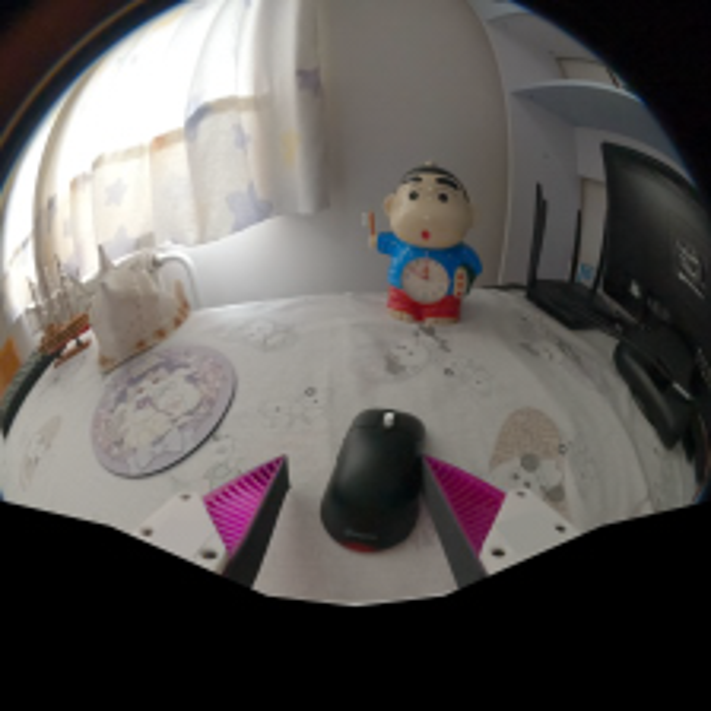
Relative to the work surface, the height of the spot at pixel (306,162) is 0.241 m.
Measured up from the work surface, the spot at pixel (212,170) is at 0.258 m.
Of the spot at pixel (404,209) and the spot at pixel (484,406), the spot at pixel (404,209) is higher.
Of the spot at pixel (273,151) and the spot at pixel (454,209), the spot at pixel (454,209) is lower.
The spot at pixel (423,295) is 0.042 m above the work surface.
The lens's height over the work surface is 0.198 m.
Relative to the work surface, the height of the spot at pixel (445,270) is 0.082 m.
